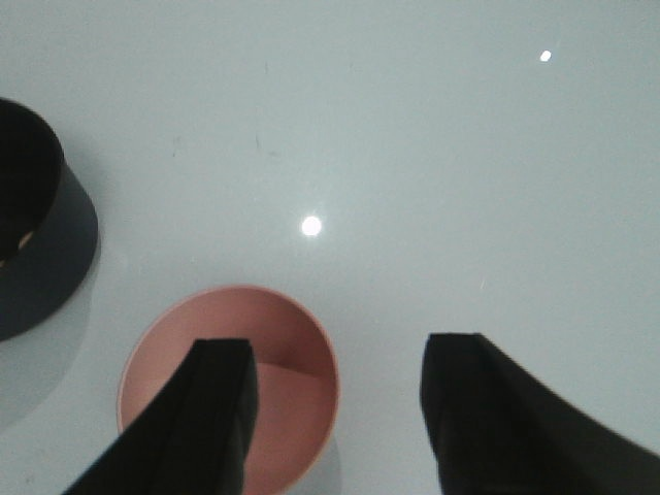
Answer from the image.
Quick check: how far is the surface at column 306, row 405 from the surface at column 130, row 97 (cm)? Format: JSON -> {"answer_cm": 35.0}
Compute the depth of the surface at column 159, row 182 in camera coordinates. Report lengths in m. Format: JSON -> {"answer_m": 0.457}
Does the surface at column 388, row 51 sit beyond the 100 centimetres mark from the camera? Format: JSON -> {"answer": false}
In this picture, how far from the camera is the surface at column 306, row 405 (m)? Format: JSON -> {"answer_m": 0.348}
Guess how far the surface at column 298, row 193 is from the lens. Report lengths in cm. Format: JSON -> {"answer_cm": 45.4}
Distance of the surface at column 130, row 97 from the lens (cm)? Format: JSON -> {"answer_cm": 50.8}
